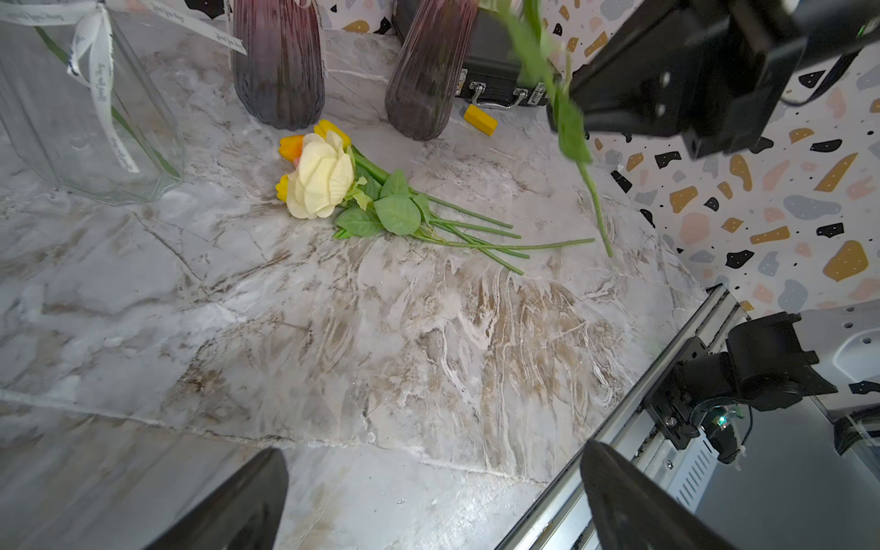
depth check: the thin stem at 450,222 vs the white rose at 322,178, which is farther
thin stem
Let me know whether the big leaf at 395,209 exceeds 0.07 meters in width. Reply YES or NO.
NO
